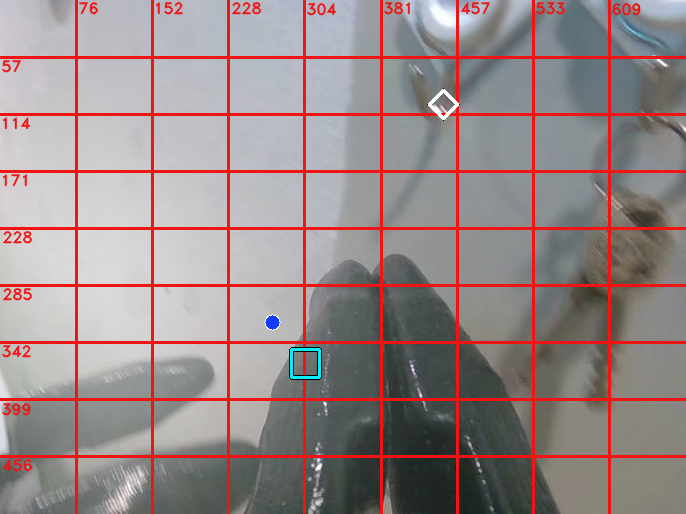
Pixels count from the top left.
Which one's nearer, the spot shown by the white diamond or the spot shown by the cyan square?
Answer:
spot shown by the cyan square
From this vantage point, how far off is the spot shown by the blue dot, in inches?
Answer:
9.0
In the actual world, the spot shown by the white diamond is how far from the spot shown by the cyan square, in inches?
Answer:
4.0
